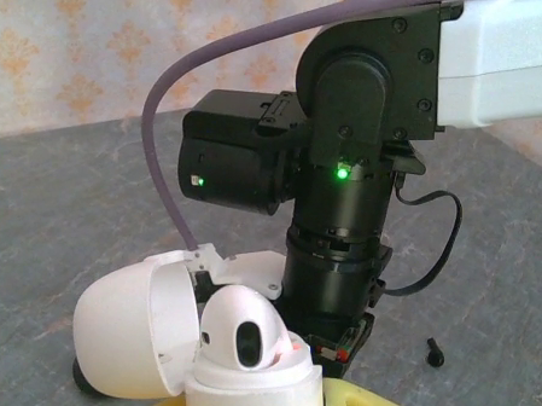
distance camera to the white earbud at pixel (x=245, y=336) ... 6.6 cm.
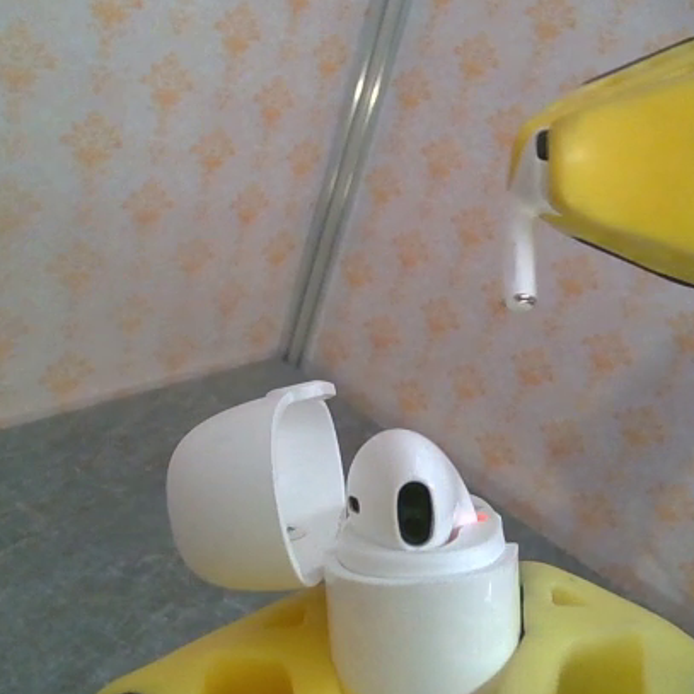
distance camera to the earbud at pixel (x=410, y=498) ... 6.7 cm.
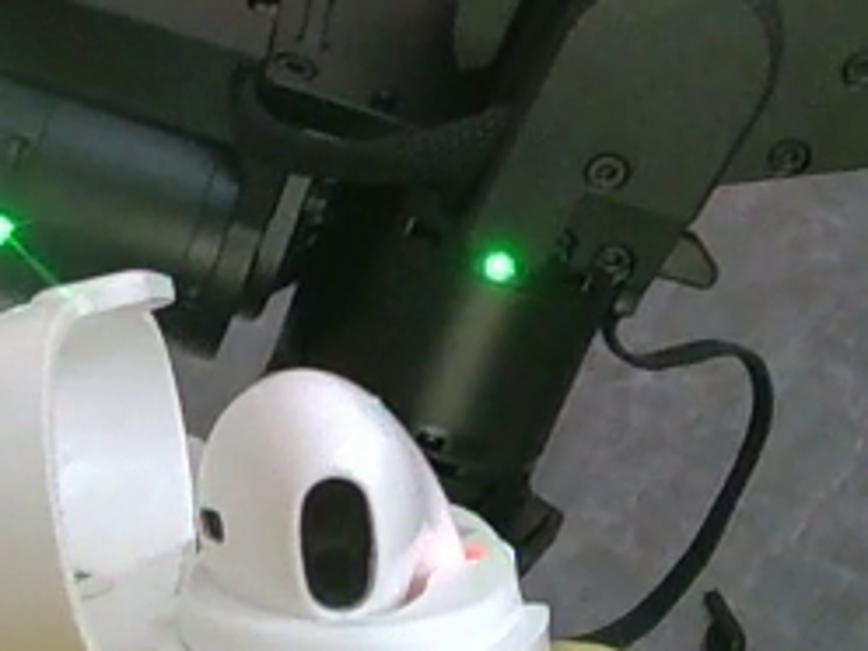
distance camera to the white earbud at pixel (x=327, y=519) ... 6.5 cm.
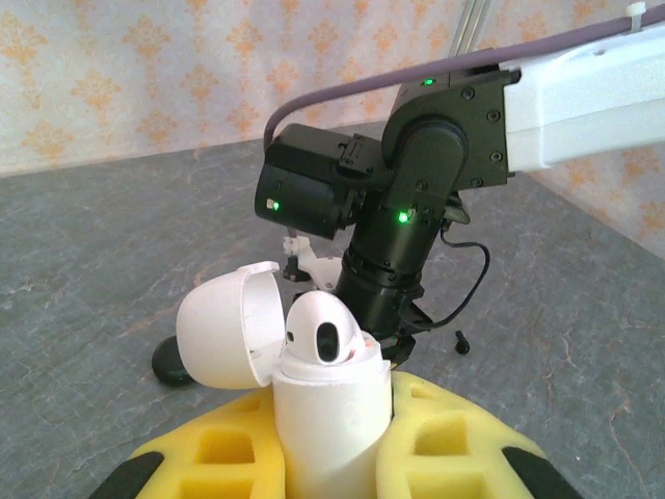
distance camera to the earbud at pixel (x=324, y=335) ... 6.6 cm.
